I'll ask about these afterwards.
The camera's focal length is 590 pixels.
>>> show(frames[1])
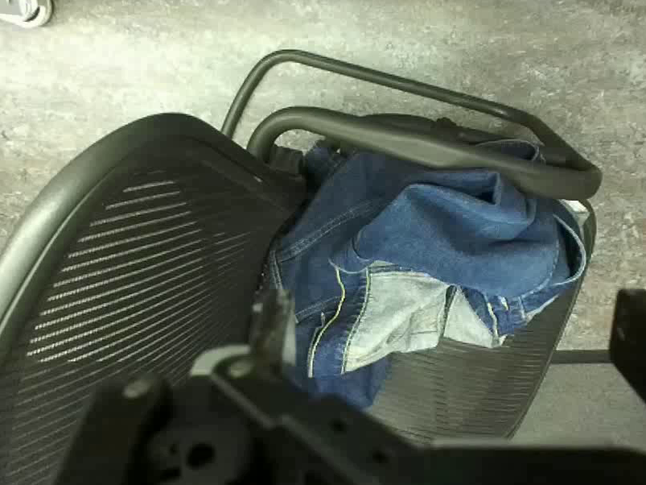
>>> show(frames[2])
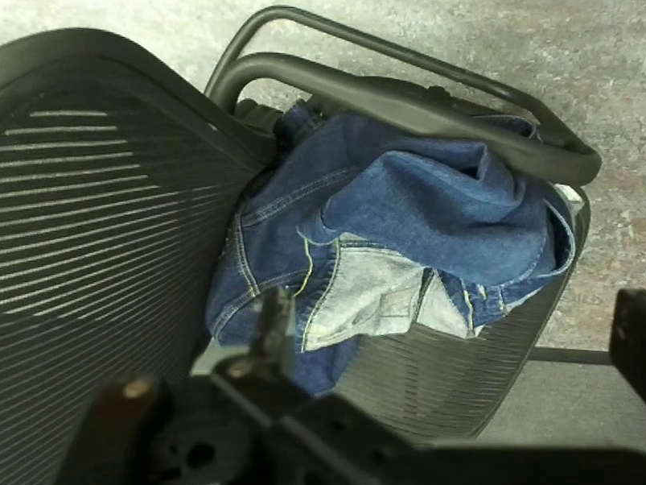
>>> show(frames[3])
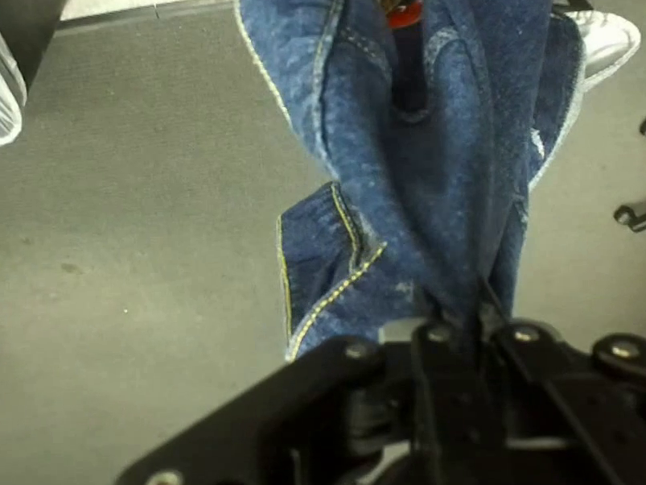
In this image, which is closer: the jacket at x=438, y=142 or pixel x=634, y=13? The jacket at x=438, y=142.
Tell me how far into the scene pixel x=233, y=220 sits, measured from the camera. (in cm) 194.5 centimeters.
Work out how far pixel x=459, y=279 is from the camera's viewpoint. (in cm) 13.8 centimeters.
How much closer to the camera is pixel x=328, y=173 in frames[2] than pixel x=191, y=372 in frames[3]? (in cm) 188.2 centimeters.
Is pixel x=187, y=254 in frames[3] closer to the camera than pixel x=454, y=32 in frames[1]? No.
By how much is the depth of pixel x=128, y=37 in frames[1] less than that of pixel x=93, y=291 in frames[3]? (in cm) 95.5 centimeters.
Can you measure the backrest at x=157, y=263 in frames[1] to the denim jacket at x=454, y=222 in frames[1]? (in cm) 28.0 centimeters.
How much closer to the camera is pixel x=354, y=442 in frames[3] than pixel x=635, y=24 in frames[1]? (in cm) 100.1 centimeters.
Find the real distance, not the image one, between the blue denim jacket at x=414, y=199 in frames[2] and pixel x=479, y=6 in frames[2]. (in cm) 72.7 centimeters.
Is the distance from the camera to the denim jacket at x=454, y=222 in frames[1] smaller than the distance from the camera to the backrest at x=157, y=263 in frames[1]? No.
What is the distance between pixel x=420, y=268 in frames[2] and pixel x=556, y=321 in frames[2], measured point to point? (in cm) 80.8 centimeters.
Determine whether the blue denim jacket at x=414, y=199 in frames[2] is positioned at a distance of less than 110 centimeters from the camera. Yes.
